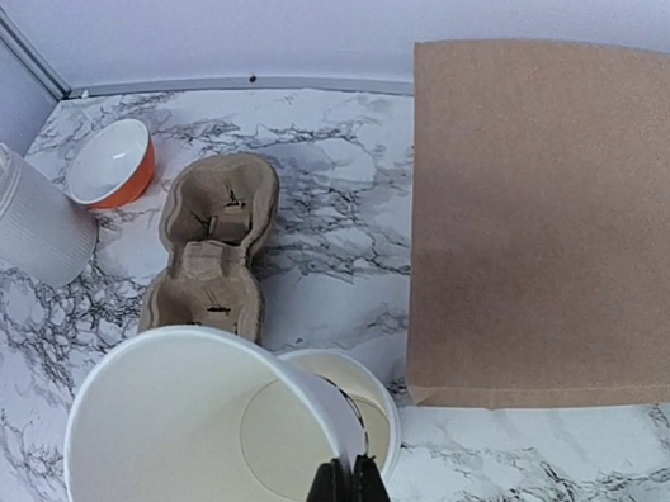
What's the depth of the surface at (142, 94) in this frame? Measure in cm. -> 58.1
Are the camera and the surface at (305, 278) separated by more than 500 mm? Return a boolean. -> False
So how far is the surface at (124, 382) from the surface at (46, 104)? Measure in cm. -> 81.2
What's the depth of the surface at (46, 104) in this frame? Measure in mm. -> 679
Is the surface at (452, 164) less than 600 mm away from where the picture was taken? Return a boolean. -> True
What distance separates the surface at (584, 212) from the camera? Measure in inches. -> 9.3
